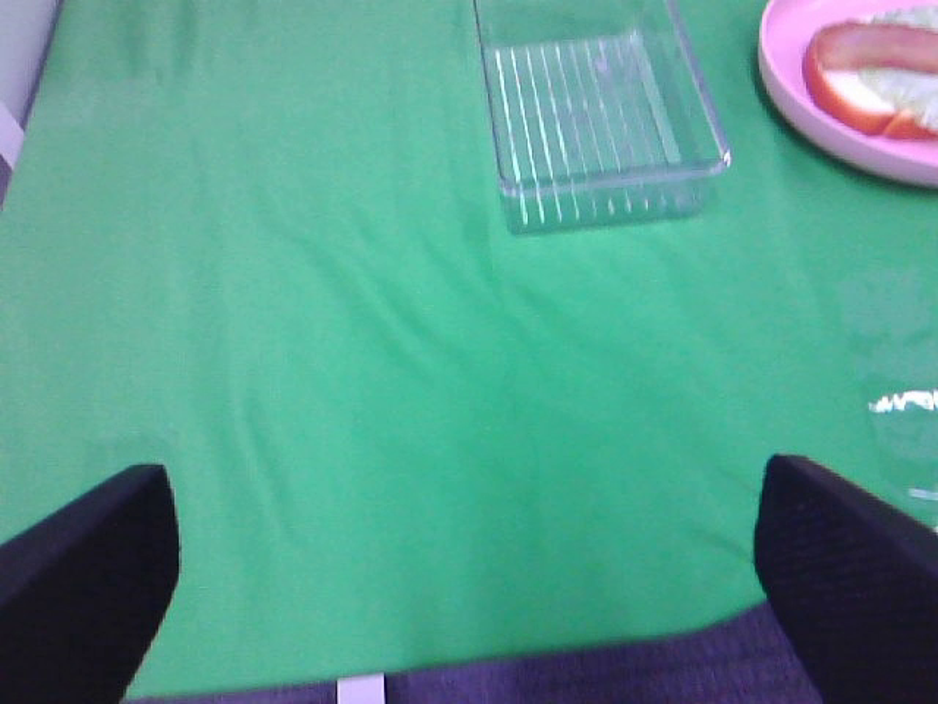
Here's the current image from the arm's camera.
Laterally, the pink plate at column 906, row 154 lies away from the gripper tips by 0.265 m right.
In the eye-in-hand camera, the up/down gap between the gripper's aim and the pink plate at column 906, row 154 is 0.010 m up.
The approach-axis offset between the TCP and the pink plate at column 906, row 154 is 0.333 m.
